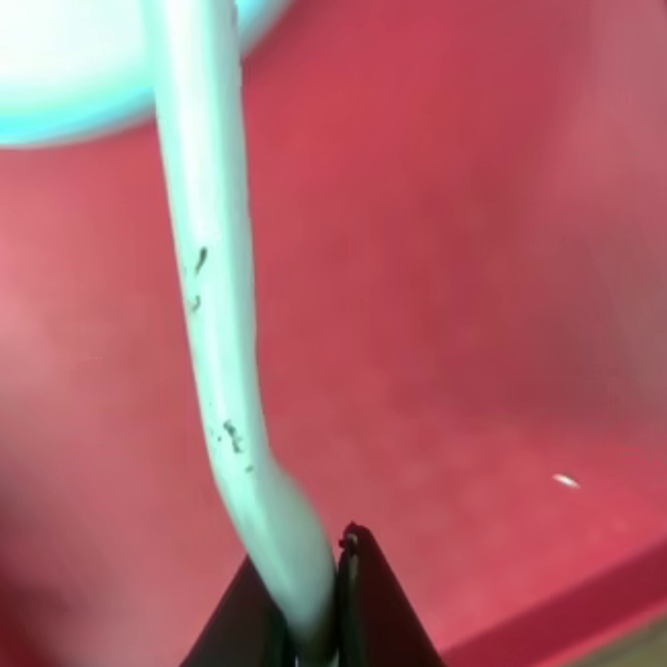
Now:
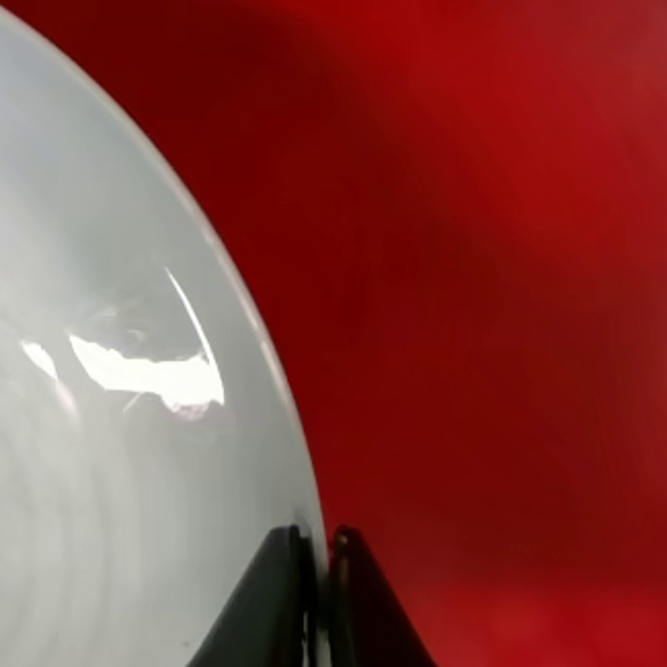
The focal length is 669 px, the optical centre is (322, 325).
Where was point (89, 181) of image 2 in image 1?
out of view
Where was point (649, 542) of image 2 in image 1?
[527, 245]
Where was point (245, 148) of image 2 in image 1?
out of view
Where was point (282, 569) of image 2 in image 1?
on the gripper
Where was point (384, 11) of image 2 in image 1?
out of view
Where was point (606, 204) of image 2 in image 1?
[536, 1]
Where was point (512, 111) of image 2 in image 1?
out of view
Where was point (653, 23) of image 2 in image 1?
out of view
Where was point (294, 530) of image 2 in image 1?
on the gripper
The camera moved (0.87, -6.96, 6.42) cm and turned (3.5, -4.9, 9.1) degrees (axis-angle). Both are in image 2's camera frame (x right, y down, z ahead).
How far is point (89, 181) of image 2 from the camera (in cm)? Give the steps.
In image 1: out of view, so can't triangulate
Depth ≈ 12.4 cm
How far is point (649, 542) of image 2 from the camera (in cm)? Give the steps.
In image 1: (527, 245)
Lens distortion: small
With the camera's turn undone = (527, 245) rotated by (-3.5, 4.9, -9.1) degrees = (577, 248)
Shift in y = 248 − 542 = -294 px
Pixels from centre = 248 − 325 = -77 px
Depth = (focal length × move down − pixels from centre × move ahead) / shift = (669 × (-6.96) − (-77) × 6.42) / (-294) = (-4656.24 − (-494.34)) / (-294) = -4161.9 / (-294) = 14.2 cm
